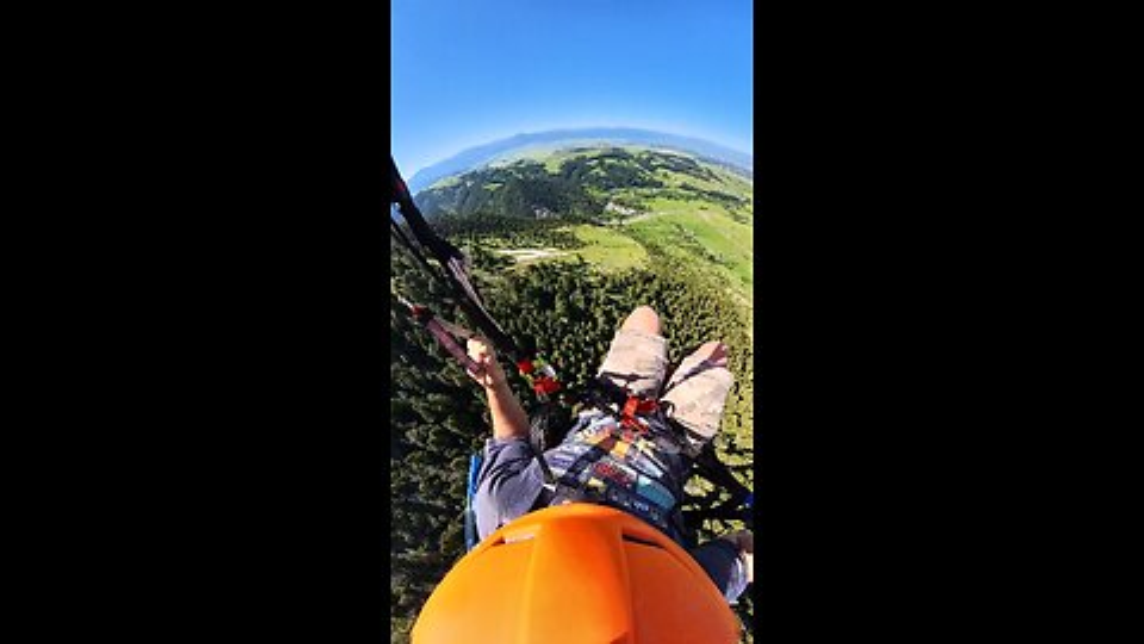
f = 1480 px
Operator: Estimate how far the shorts at column 680, row 389 lies from the spot at pixel column 675, row 156 in the physical scene.
A. 1.4 m B. 2.6 m C. 0.4 m D. 0.8 m
Robot: D
Operator: How far does the shorts lie from the point of view of this shot?
A. 2.5 m B. 4.9 m
Robot: B
Operator: Now find how far the spot at pixel column 720, row 437 is from the spot at pixel column 699, row 242.
A. 0.2 m B. 0.3 m C. 0.7 m
Robot: C
Operator: The spot at pixel column 675, row 156 — depth?
A. 5.0 m B. 2.4 m
Robot: A
Operator: Find the depth of the spot at pixel column 720, row 437.
A. 13.2 m B. 4.9 m C. 8.0 m
Robot: B
